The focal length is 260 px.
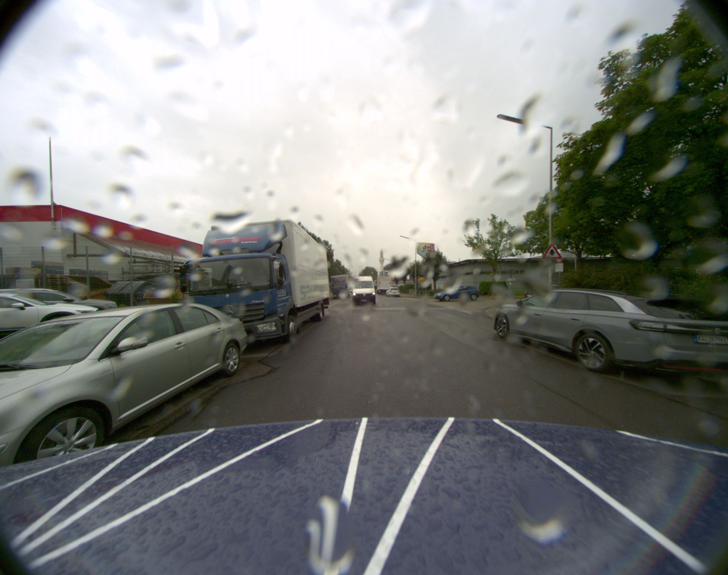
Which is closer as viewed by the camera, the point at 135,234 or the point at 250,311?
the point at 250,311

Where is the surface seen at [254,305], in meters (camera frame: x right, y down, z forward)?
(-2.67, 0.37, 6.17)

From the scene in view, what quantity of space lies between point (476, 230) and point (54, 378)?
106 ft

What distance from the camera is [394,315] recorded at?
14.9 meters

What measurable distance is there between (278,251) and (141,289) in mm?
15825

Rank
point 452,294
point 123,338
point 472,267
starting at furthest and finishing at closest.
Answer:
1. point 472,267
2. point 452,294
3. point 123,338

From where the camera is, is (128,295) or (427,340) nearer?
(427,340)

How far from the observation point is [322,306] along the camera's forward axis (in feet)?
42.3

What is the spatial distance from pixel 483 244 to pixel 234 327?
2927cm

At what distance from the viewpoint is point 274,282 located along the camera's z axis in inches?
290

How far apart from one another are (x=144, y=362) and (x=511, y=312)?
809 centimetres

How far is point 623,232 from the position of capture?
41.0 ft

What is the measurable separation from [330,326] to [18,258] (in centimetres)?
3084

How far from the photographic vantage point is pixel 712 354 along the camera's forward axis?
3650 millimetres

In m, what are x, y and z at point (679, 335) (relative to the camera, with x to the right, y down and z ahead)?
(4.61, 0.66, 3.75)

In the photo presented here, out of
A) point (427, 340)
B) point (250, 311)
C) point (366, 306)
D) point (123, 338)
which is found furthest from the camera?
point (366, 306)

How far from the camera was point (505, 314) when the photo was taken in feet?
24.7

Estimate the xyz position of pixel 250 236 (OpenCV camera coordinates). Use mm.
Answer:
(-3170, -1473, 7043)

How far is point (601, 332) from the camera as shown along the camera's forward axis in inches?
178

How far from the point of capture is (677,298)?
8202mm

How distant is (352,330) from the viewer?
32.8 feet

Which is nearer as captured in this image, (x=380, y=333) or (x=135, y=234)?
(x=380, y=333)

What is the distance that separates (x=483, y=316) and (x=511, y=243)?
16.9 meters
